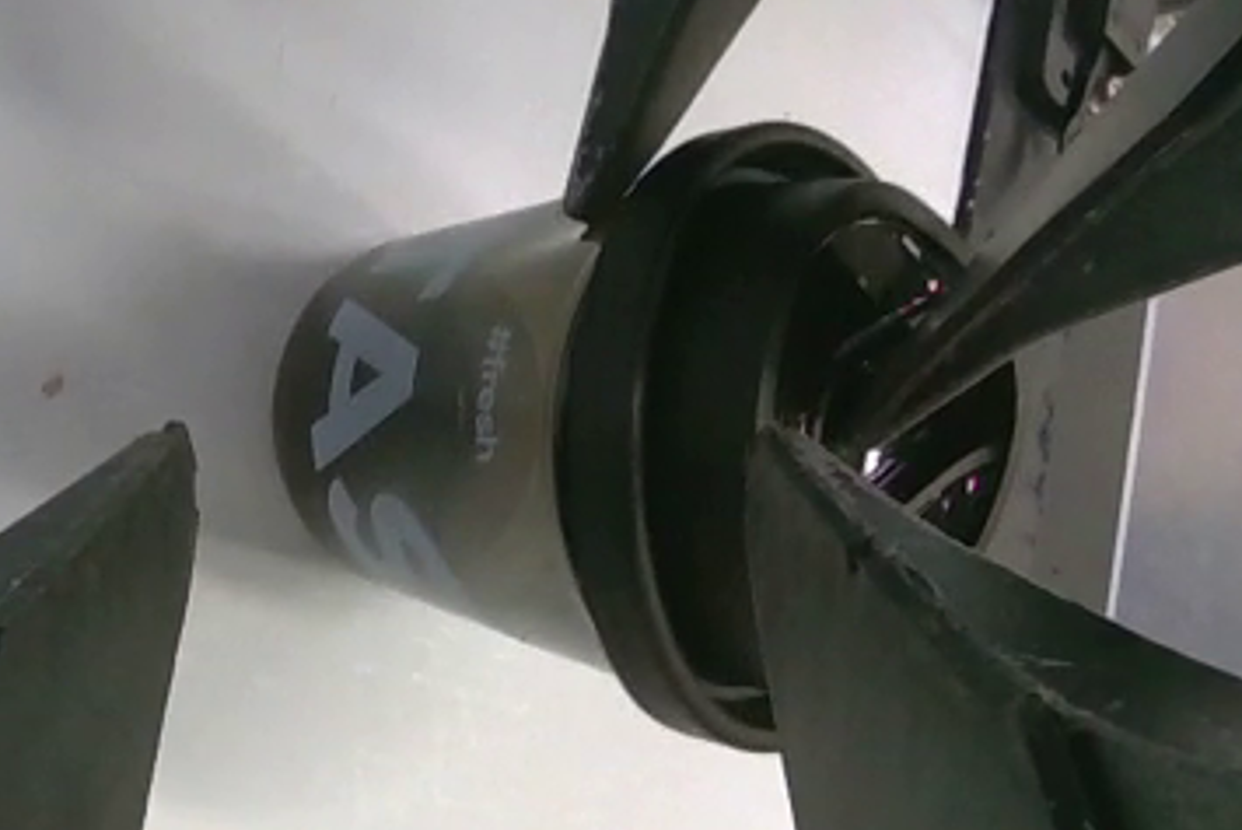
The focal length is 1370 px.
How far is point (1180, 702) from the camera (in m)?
0.08
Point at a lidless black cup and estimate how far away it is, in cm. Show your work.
Location: (526, 400)
Edges: (497, 623), (684, 147)
Span in the image = √((684 − 497)² + (623 − 147)²) = 511 px
Actual span ≈ 7.2 cm
Distance from the camera = focal length × actual span / span in the image = 1370 × 7.2 / 511 = 19.3 cm
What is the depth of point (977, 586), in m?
0.10
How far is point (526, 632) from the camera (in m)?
0.20
